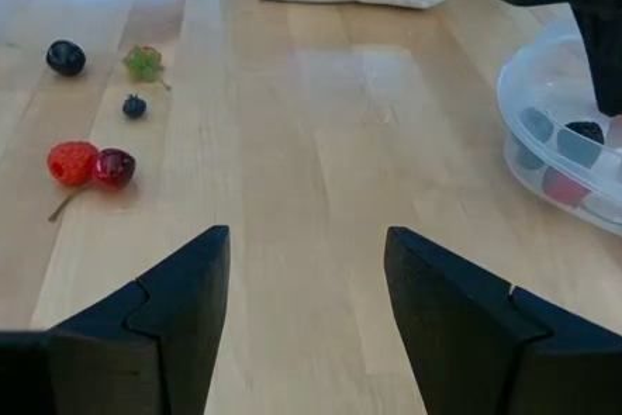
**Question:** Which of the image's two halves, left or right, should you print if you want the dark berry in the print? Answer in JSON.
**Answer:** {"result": "left"}

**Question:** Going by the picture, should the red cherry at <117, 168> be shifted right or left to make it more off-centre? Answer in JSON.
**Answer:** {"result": "left"}

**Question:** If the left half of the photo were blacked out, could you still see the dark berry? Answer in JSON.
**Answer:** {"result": "no"}

